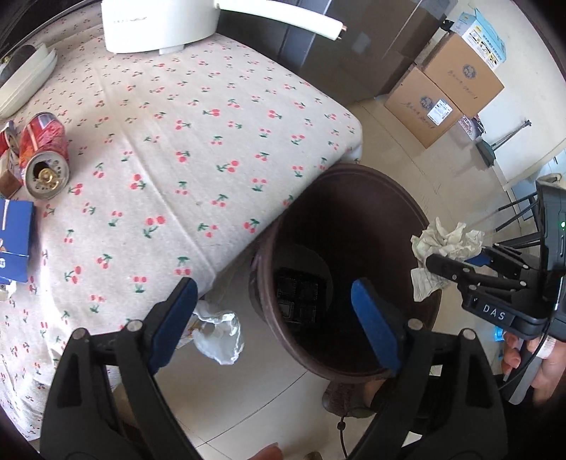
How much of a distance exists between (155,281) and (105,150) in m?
0.13

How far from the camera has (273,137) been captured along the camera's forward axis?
198 millimetres

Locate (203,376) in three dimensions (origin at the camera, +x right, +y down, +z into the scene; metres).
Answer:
(-0.147, 0.323, 0.357)

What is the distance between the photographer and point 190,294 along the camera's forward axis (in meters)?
0.10

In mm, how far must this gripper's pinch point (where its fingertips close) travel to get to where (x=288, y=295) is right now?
341

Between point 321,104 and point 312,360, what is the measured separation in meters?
0.29

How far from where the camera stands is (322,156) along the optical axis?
20.1cm

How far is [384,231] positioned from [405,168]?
1.935 ft

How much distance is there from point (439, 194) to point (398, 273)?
72.9cm

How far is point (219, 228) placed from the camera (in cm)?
14.8

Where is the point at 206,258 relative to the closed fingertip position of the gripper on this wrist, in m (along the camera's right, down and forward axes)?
(-0.045, -0.011, 0.009)

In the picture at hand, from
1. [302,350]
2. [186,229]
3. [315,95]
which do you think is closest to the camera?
[186,229]

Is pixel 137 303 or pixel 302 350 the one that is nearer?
pixel 137 303

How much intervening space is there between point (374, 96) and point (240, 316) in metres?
1.05

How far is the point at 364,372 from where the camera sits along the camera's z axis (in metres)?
0.17

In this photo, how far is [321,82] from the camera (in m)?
0.46

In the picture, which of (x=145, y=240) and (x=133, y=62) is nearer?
(x=145, y=240)

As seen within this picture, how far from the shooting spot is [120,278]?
116 millimetres

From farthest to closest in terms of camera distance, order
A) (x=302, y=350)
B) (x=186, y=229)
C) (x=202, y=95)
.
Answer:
(x=202, y=95) > (x=302, y=350) > (x=186, y=229)

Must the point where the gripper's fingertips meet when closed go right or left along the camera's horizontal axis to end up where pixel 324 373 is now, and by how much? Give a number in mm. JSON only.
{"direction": "right", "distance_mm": 46}

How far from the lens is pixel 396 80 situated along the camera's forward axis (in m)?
0.82

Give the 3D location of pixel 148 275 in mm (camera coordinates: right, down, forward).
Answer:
(-82, 34, 122)

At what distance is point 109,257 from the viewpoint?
118mm

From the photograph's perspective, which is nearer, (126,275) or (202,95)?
(126,275)

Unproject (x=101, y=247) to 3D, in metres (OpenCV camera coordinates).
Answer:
(-0.123, 0.017, 0.119)

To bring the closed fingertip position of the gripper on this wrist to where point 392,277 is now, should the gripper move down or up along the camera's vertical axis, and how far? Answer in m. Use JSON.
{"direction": "down", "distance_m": 0.061}

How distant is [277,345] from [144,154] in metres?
0.44
